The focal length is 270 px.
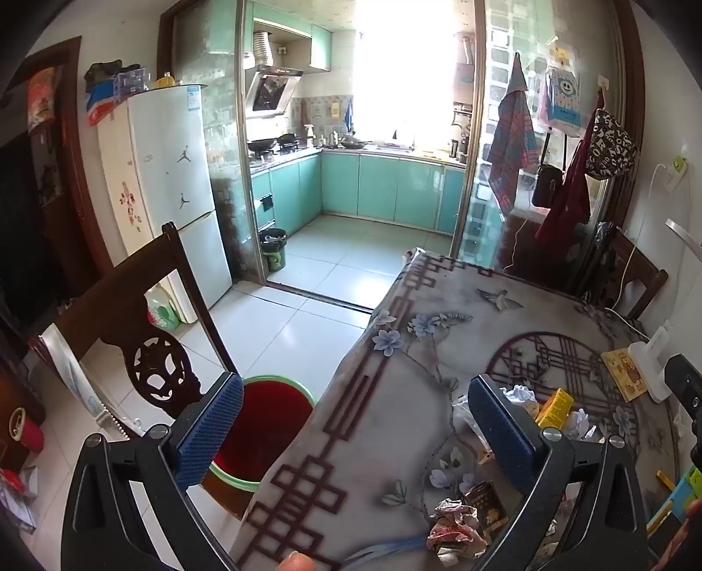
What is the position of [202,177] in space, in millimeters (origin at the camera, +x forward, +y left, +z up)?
(1329, 891, 713)

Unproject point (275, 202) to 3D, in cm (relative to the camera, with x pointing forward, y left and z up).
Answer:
(216.3, 65.3, 80.8)

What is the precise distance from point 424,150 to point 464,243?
5.907ft

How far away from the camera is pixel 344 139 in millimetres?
2527

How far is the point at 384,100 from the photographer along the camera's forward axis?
2.44 meters

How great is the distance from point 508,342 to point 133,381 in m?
0.80

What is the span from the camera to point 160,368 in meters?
0.48

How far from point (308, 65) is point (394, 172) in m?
1.54

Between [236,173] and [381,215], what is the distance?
1670 mm

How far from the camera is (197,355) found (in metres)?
1.39

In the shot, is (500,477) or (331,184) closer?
(500,477)

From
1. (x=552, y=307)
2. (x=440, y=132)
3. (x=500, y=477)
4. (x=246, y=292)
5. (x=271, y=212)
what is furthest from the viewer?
(x=440, y=132)

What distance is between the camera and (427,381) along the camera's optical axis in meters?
0.44

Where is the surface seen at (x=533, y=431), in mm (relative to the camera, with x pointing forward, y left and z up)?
(66, -60, -44)

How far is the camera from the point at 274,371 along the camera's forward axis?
1.34 m

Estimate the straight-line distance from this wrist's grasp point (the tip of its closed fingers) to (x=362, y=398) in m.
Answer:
0.31

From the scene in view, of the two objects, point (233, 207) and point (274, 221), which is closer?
point (233, 207)

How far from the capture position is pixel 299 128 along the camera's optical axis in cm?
283.6

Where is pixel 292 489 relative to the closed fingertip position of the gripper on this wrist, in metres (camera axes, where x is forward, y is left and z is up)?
(0.158, 0.078, -0.223)

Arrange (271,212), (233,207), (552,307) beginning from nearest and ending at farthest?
(552,307) → (233,207) → (271,212)

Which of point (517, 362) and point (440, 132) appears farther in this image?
point (440, 132)

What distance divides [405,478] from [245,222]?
1765 millimetres

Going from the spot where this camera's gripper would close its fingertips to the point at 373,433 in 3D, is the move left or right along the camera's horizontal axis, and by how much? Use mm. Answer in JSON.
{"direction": "right", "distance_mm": 32}

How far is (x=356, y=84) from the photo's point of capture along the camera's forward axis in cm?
241.4

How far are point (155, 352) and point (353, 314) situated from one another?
1299 millimetres

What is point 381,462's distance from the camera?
0.32 meters

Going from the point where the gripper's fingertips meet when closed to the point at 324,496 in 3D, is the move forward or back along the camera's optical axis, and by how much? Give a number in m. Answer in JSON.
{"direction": "forward", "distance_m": 0.153}
